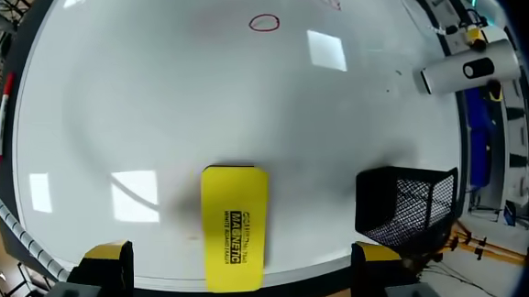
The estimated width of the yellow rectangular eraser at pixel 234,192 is five centimetres.
